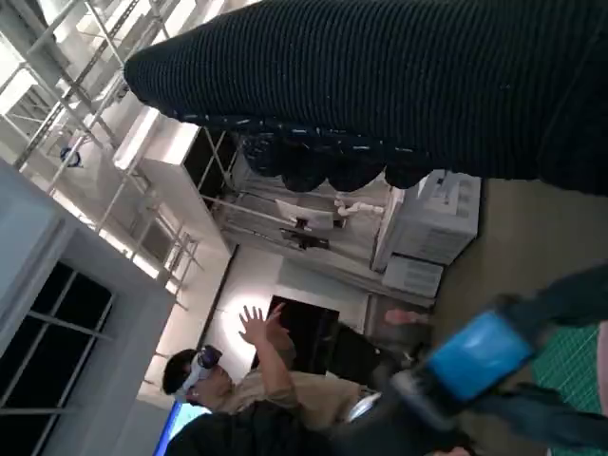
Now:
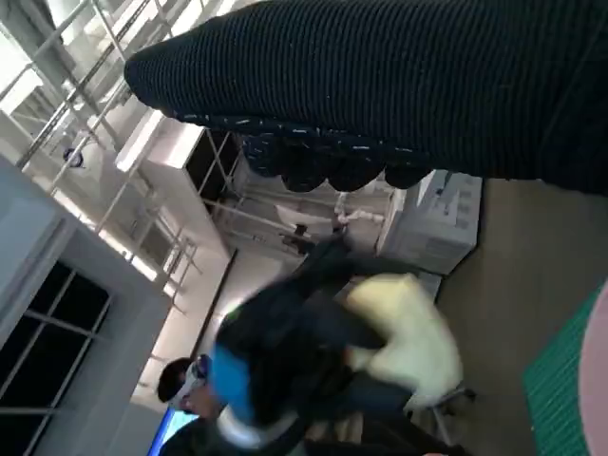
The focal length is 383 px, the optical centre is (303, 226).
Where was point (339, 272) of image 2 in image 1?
moved
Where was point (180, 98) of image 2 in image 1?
on the gripper
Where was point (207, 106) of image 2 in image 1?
on the gripper
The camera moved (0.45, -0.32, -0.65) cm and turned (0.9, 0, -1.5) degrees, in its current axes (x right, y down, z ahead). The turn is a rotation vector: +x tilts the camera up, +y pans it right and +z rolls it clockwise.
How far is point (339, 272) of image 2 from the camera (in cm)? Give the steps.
Same point in image 1: it moved, so can't triangulate
Depth: about 21.7 cm
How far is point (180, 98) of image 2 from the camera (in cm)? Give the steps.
Same point in image 1: it moves with the camera, so can't triangulate
Depth: about 10.0 cm
